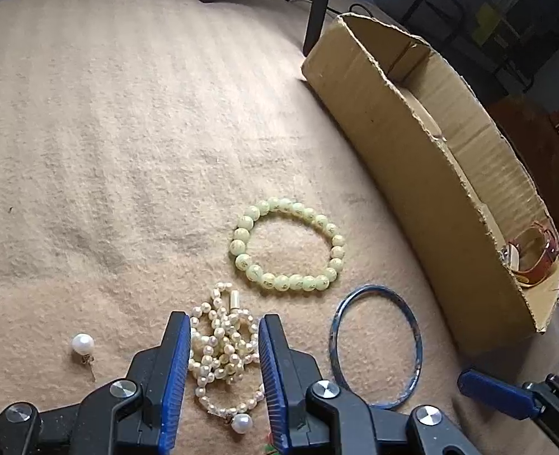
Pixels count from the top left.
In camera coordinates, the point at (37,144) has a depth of 139 mm.
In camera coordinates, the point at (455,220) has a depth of 185 mm.
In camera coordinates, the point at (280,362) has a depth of 90 mm.
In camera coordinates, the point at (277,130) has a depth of 220 mm.
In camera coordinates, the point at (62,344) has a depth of 109 mm.
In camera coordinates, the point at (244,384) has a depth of 136 mm.
